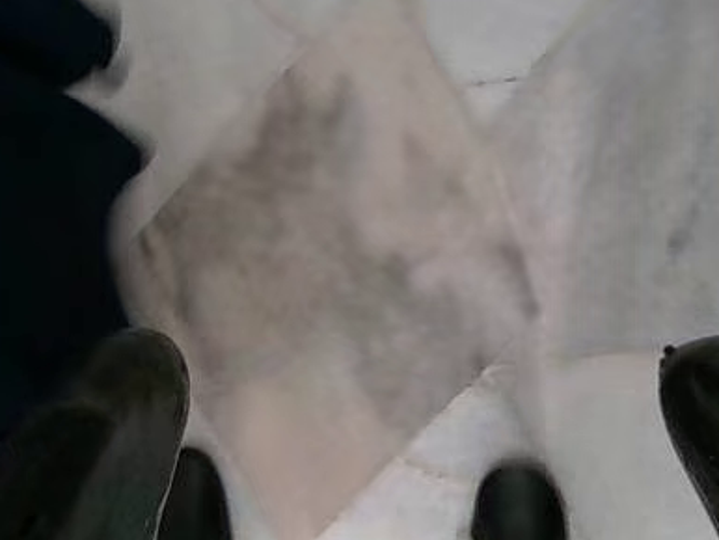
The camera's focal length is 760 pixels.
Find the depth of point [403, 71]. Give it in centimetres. approx. 65 cm
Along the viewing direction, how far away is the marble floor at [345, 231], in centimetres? approx. 65 cm
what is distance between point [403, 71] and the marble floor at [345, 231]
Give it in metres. approx. 0.15 m
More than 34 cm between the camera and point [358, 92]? yes
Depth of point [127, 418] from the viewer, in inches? approx. 3 in
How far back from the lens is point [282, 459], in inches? approx. 25 in
